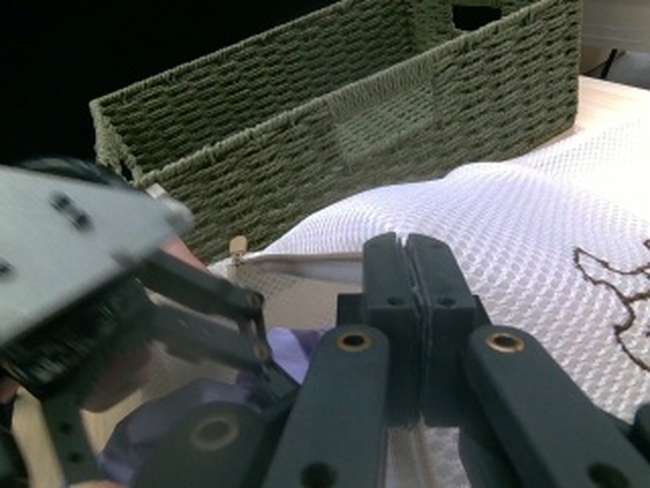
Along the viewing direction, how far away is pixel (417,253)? 10.2 cm
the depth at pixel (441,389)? 8.1 cm
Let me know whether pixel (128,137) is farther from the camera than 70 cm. No
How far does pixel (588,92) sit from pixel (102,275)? 47.0 cm
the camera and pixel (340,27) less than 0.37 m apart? No
